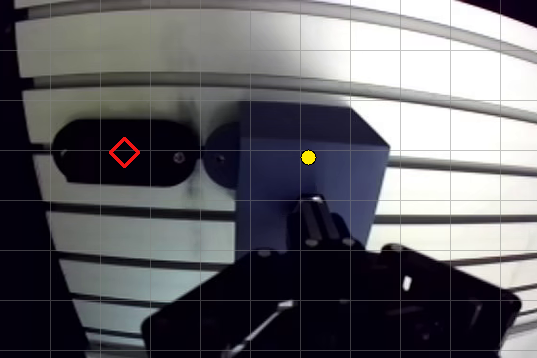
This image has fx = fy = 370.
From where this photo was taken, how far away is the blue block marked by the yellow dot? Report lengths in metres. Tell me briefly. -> It's roughly 0.17 metres from the lens.
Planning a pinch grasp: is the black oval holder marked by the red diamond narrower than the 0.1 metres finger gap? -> Yes.
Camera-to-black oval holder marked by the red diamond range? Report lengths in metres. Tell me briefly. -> Depth: 0.23 metres.
